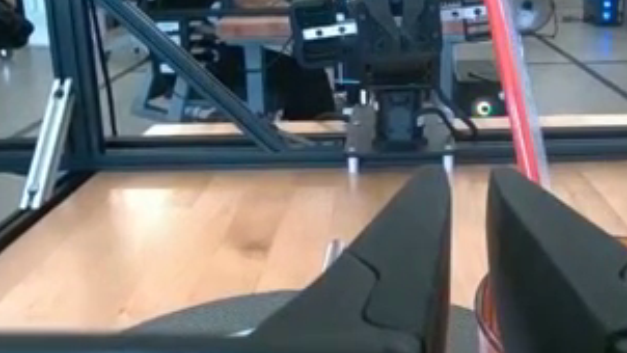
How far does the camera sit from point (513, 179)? Its depth is about 3.8 inches.
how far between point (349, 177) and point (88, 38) Looks like 10.9 inches.
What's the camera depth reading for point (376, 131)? Approximately 27.2 inches.
